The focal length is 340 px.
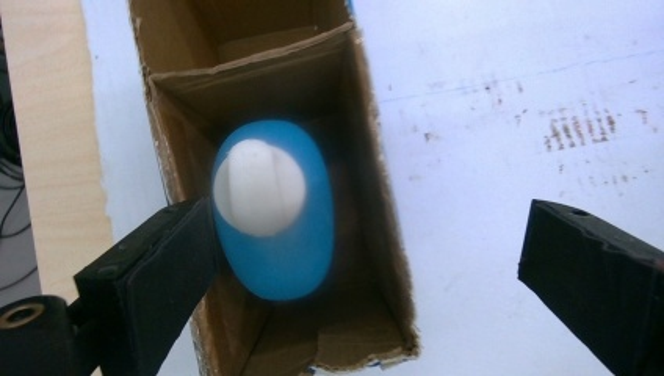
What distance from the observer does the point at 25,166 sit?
0.33 metres

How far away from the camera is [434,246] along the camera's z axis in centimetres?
31.5

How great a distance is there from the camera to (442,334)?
311 millimetres

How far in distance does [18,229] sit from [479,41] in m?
1.28

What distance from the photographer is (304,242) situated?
13.8 centimetres

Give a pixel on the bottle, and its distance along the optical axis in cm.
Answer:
(274, 212), 11.6 cm

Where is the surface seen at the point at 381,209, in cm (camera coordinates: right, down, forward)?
(2.4, 1.0, 16.6)

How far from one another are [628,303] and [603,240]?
0.01 metres

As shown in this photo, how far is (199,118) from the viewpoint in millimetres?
204

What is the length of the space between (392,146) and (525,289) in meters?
0.18

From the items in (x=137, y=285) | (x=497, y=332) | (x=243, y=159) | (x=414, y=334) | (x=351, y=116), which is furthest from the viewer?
(x=497, y=332)

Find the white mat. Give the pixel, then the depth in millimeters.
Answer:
(508, 94), 325 millimeters

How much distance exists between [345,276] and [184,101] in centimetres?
19.5

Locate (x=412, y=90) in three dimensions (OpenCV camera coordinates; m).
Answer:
(0.076, -0.094, 0.323)

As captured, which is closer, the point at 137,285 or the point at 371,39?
the point at 137,285

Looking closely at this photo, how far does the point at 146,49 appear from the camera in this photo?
152mm

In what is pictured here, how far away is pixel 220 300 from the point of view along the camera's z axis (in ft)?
0.57

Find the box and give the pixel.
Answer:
(376, 235)

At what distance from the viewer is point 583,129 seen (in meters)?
0.33

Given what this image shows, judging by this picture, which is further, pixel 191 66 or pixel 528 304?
pixel 528 304
